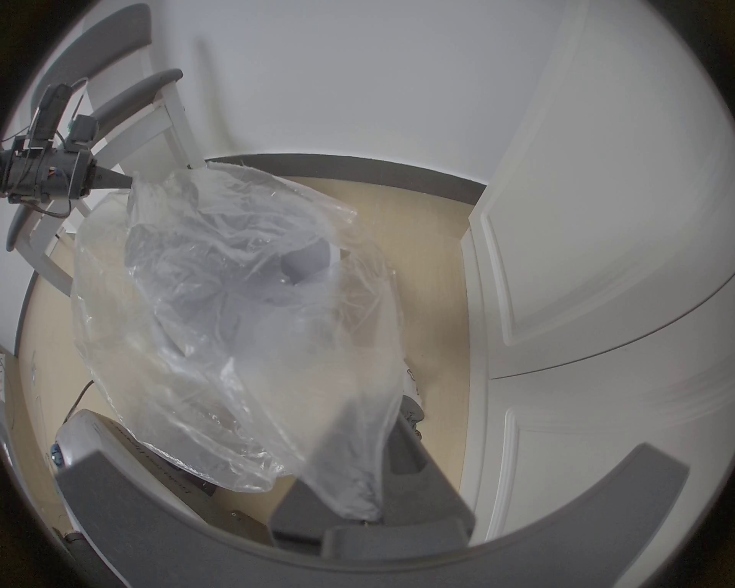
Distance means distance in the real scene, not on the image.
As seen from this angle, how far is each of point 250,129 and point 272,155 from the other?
12.3 centimetres

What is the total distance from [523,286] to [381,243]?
0.351 meters

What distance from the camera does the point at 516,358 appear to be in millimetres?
239

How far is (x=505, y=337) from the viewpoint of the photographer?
27.3cm

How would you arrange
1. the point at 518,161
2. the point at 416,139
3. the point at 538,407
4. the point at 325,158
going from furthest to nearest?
the point at 325,158, the point at 416,139, the point at 518,161, the point at 538,407

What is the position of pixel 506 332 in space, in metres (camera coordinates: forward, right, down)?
(0.274, 0.221, 0.059)

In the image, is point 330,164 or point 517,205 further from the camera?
point 330,164

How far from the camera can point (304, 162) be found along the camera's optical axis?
581 mm

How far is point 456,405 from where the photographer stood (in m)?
0.348

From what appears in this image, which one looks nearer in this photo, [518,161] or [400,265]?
[518,161]

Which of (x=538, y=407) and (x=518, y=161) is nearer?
(x=538, y=407)

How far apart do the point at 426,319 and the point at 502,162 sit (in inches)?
14.69

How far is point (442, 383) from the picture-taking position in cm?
36.8

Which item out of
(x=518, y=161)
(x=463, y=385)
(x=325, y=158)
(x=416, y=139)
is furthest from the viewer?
(x=325, y=158)

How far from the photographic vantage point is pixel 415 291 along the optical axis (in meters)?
0.458

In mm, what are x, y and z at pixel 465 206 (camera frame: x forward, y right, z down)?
(625, 347, -311)

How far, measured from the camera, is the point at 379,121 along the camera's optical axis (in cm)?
44.7

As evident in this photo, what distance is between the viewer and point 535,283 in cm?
22.5

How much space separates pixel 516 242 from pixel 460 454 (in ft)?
1.326

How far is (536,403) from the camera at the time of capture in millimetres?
178

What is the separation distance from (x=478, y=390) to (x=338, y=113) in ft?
2.499

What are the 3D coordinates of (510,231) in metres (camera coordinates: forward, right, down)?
(0.293, 0.250, -0.111)

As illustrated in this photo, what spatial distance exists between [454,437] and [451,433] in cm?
1.1
